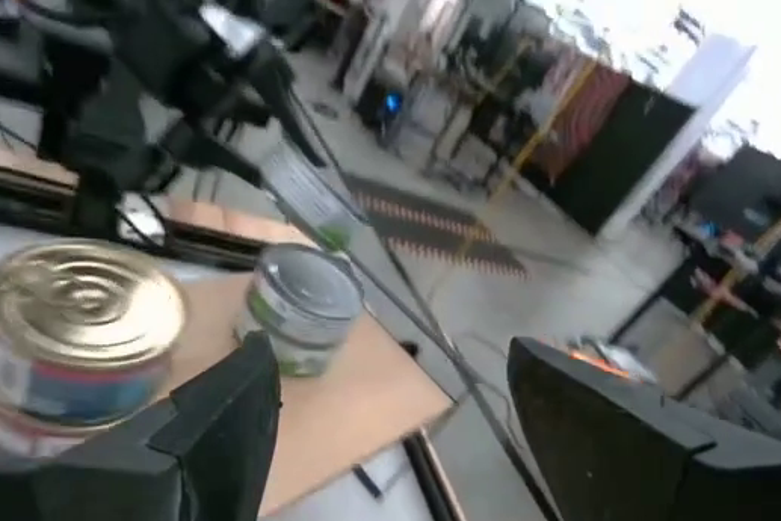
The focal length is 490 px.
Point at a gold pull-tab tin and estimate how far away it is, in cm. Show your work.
Pixel: (83, 299)
Endpoints: (77, 424), (90, 240)
Size in the image = √((90 − 77)² + (424 − 240)²) = 184 px
Real size ≈ 9.0 cm
Depth = focal length × real size ÷ size in the image = 490 × 9.0 ÷ 184 = 24.0 cm
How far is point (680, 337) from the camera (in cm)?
345.4
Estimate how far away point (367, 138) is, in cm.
490.9
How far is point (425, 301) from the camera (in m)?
2.711
